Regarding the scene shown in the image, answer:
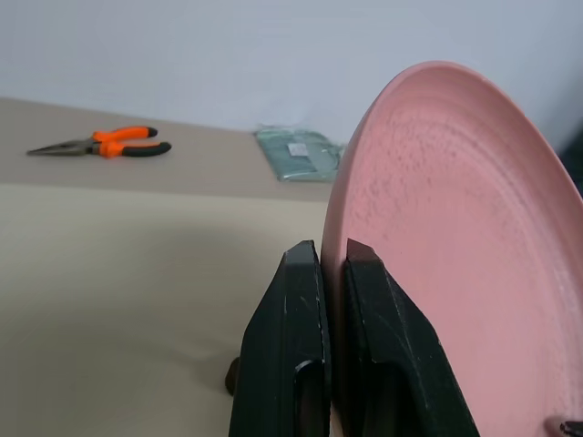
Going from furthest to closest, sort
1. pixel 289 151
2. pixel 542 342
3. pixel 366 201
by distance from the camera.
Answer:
pixel 289 151, pixel 542 342, pixel 366 201

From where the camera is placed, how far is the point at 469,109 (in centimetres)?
16.9

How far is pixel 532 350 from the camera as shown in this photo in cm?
17.2

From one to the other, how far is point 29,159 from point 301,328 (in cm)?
43.7

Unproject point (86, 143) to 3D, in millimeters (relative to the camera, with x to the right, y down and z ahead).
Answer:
(-255, -96, 440)

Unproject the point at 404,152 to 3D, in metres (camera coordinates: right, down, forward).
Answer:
(0.045, -0.028, 0.146)

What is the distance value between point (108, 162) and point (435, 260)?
0.400 m

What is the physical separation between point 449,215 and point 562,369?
104 mm

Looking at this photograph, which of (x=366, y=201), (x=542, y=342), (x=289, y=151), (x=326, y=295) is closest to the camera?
(x=326, y=295)

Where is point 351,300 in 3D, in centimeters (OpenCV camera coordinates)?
(1.2, 1.6, 7.1)

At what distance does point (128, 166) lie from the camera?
0.432 meters

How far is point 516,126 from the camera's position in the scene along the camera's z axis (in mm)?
181

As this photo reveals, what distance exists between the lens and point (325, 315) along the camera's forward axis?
0.066 meters

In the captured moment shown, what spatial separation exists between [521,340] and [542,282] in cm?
4.2

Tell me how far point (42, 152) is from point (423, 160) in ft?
1.389

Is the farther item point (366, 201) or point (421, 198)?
point (421, 198)

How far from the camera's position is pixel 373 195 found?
129mm

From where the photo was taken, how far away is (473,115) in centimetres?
17.1

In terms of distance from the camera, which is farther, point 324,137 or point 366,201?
point 324,137

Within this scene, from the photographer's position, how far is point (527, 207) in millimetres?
196

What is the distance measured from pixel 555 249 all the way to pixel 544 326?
0.145 feet

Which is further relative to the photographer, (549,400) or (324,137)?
(324,137)

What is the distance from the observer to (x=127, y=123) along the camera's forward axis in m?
0.521
